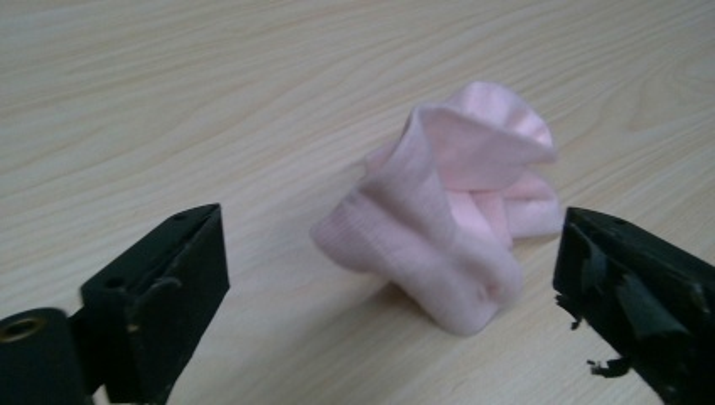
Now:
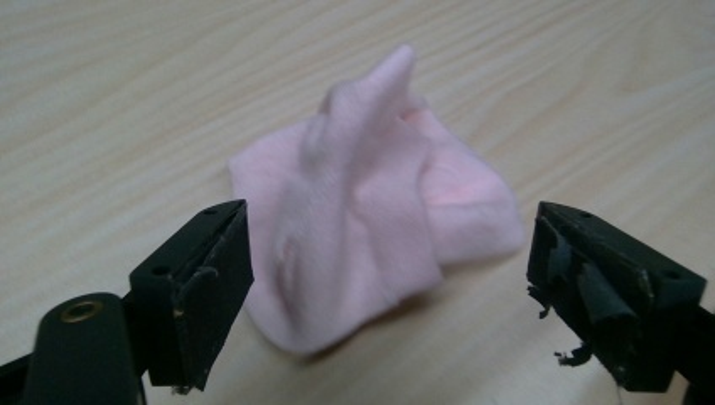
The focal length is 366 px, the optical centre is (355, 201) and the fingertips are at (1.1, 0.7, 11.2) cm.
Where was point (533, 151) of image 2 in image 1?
[565, 167]
